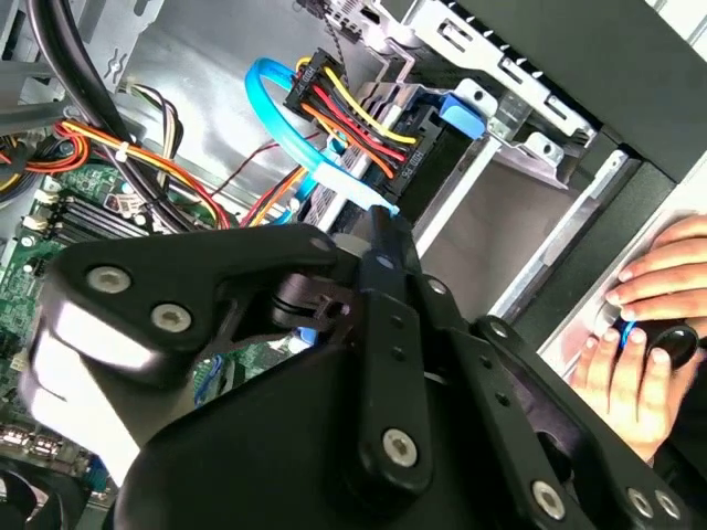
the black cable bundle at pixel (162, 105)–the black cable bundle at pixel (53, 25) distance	0.080 m
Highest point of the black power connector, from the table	0.146 m
